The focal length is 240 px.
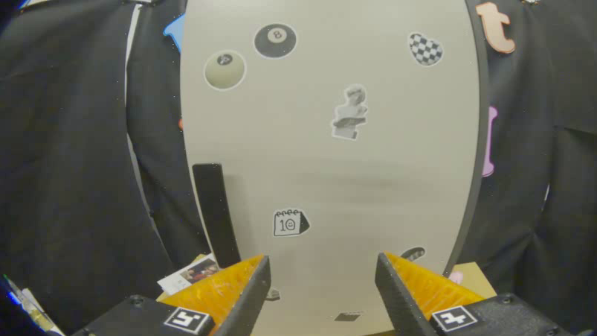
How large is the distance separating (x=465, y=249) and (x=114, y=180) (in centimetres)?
153.7

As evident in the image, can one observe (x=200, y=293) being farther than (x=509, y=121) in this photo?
No

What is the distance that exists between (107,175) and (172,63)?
0.571 metres

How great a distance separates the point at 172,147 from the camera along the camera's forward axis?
0.853 m

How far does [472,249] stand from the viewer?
2.663 feet

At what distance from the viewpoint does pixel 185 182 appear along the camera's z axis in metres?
0.886

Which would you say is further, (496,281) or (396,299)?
(496,281)

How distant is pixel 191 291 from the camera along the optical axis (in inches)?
3.81

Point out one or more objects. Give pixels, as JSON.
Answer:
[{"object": "shoe cabinet door", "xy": [338, 146]}, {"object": "printed card", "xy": [188, 275]}]

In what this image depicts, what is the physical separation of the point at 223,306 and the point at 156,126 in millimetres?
936

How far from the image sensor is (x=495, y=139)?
26.44 inches

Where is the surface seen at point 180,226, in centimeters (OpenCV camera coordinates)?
(-51.6, 28.4, 94.3)

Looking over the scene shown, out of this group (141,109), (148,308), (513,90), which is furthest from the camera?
(141,109)

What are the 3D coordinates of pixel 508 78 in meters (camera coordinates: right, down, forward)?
(0.759, -0.383, 0.577)

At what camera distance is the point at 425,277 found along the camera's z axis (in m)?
0.106

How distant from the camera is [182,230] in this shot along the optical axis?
3.108 feet

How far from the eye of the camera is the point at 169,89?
31.19 inches

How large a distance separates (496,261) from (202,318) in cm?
125.1
